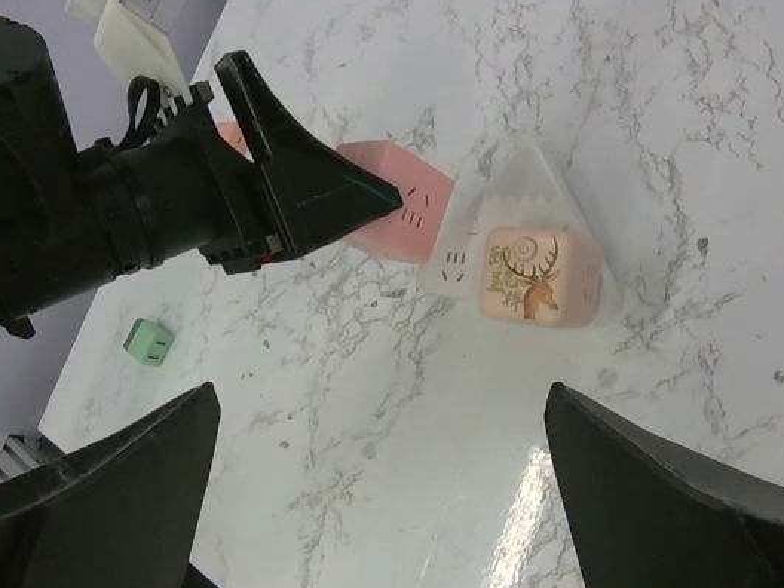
**Suppose a detector swapped the horizontal pixel positions of the deer-printed block seen at 541,273 and the pink socket block seen at 406,235, with x growing rightward. Would the x-value it gives the pink socket block seen at 406,235 be too small or too large?**
too large

**If you read the photo like a line of English text, does the deer-printed block seen at 541,273 come before or after the middle?**
after

